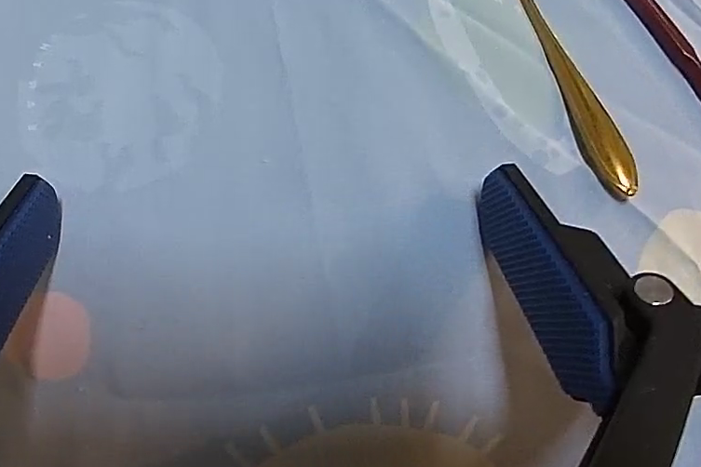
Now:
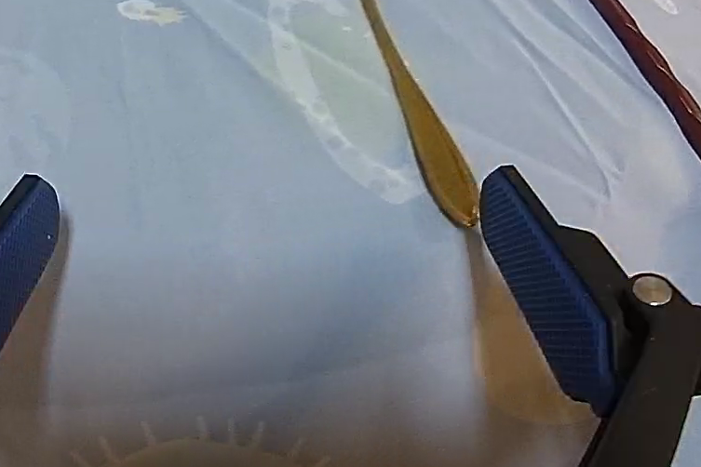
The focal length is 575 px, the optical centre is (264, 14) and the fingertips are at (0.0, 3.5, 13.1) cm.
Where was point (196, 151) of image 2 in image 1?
[362, 115]
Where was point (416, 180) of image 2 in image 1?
[574, 152]
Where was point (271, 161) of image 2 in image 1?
[438, 127]
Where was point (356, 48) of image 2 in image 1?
[508, 19]
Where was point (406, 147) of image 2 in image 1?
[563, 119]
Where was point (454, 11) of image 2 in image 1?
out of view
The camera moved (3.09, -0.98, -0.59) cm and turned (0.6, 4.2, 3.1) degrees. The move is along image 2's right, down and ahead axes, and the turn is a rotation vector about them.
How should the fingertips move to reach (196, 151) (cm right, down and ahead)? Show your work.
Same point in image 1: (362, 115)
Lens distortion: small
With the camera's turn undone = (362, 115) rotated by (-0.6, -4.2, -3.1) degrees = (325, 116)
Disparity in x = 325 - 196 = 129 px
Pixels from centre = 325 - 264 = 61 px
Depth = (focal length * move right - pixels from centre * move ahead) / disparity = (575 * 3.09 - 61 * (-0.59)) / 129 = (1776.75 - (-35.99)) / 129 = 1812.74 / 129 = 14.1 cm
Right of the camera = (x - centre x) * depth / focal length = (196 - 264) * 14.1 / 575 = -1.7 cm
Down from the camera = (y - centre y) * depth / focal length = (151 - 14) * 14.1 / 575 = 3.4 cm
From the fingertips = (right, down, depth) - fingertips = (-1.7, 3.4, 14.1) - (0.0, 3.5, 13.1) = (-1.7, -0.1, 1.0) cm
Would the fingertips close on that exact spot? maybe
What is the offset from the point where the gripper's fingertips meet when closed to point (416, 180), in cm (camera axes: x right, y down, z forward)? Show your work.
Same point in image 1: (574, 152)
Lens distortion: too large to triangulate
Depth by eye: about 13.2 cm
Right of the camera: about 3.7 cm
Down from the camera: about 4.0 cm
From the fingertips = (right, down, depth) - fingertips = (3.7, 4.0, 13.2) - (0.0, 3.5, 13.1) = (3.7, 0.5, 0.1) cm
Would the fingertips close on that exact spot? maybe
